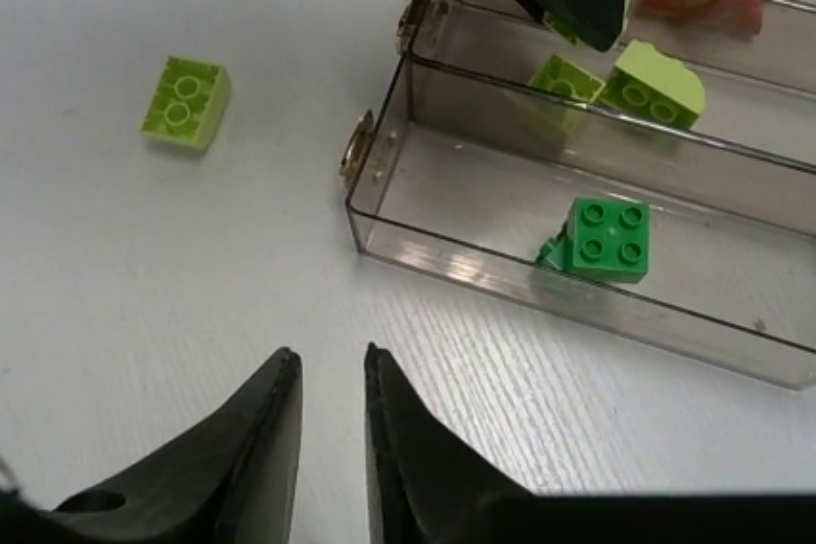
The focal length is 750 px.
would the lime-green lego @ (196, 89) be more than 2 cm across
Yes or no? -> Yes
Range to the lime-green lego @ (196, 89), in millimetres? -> 396
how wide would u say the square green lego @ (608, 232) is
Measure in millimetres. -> 32
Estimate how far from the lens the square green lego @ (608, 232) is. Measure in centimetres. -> 32
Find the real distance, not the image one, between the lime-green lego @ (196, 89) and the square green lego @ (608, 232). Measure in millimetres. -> 223
